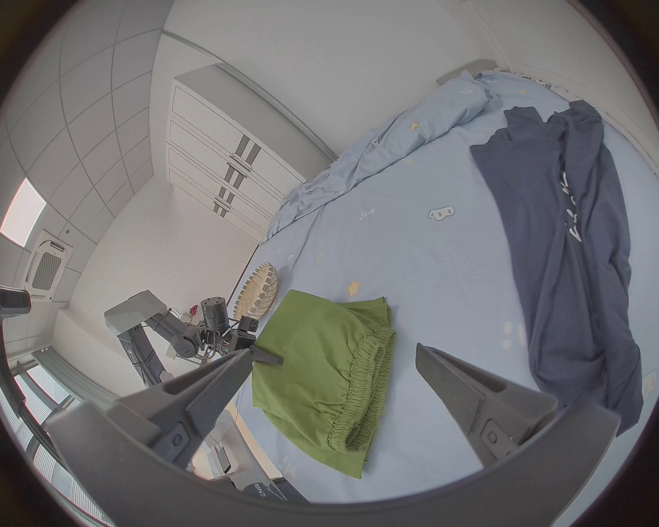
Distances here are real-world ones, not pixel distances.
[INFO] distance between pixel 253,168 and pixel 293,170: 41 cm
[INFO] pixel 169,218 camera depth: 254 cm
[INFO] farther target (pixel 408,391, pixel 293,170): pixel 293,170
